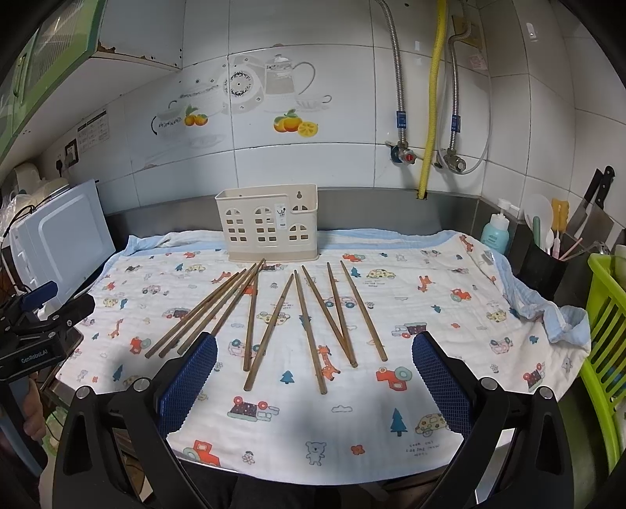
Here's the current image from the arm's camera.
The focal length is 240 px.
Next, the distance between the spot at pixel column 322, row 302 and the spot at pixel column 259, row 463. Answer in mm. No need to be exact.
roughly 254 millimetres

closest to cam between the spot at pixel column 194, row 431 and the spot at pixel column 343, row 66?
It looks like the spot at pixel column 194, row 431 is nearer.

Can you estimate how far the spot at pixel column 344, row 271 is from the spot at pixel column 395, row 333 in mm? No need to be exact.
Looks like 166 millimetres.

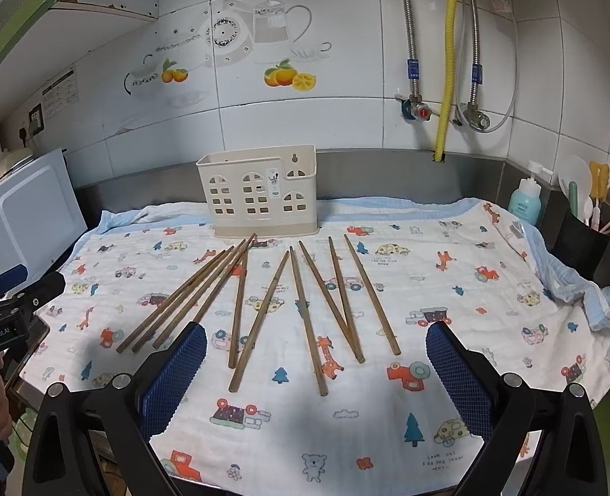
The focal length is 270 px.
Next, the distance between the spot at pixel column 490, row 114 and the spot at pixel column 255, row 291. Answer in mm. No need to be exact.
roughly 600 millimetres

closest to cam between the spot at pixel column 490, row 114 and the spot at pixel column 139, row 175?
It looks like the spot at pixel column 490, row 114 is nearer.

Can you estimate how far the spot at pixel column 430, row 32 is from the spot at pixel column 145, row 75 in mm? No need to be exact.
Looks like 601 millimetres.

